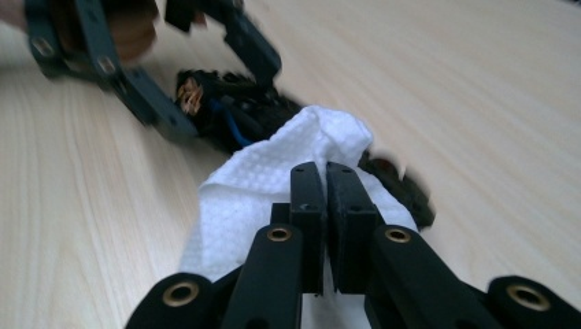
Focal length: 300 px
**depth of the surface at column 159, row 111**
135 millimetres

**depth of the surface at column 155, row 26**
298 millimetres

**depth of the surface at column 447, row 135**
206 millimetres

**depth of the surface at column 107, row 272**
145 millimetres

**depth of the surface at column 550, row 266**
148 millimetres

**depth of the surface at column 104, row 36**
136 millimetres

